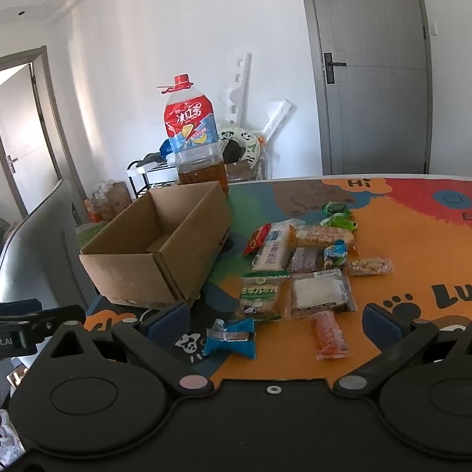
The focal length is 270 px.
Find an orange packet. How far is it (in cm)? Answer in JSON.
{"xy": [329, 335], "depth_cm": 25.9}
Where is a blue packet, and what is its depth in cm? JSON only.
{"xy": [230, 337], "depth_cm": 27.4}
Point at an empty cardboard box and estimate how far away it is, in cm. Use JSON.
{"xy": [136, 270], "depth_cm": 28.9}
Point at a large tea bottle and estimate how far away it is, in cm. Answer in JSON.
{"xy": [194, 141], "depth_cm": 52.1}
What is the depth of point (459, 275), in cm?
31.7
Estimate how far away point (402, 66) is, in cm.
147.2
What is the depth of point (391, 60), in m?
1.466
